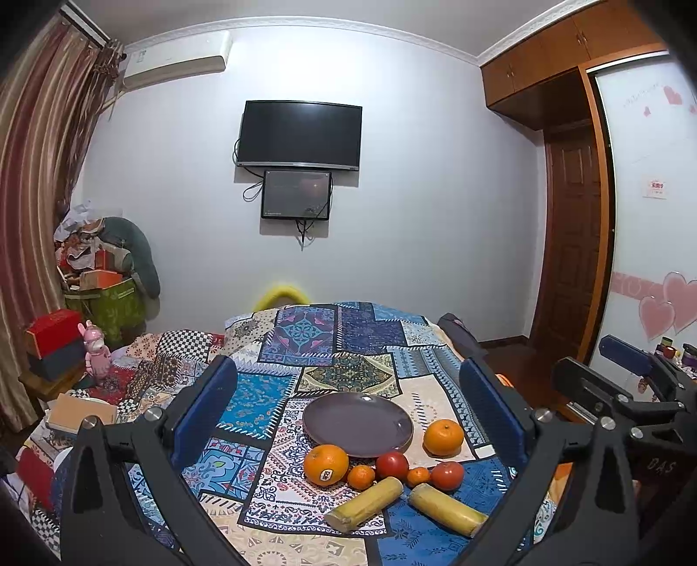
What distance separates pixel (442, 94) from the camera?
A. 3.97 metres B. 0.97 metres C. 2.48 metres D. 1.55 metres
D. 1.55 metres

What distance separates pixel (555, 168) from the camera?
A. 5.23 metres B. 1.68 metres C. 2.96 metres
B. 1.68 metres

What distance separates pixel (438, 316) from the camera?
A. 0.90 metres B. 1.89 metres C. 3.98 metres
B. 1.89 metres

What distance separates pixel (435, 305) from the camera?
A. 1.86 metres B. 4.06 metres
A. 1.86 metres

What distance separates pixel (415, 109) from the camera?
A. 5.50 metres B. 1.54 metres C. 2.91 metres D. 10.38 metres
B. 1.54 metres

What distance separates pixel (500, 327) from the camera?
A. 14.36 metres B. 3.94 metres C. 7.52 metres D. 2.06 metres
D. 2.06 metres

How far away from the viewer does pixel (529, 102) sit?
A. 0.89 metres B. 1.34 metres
B. 1.34 metres

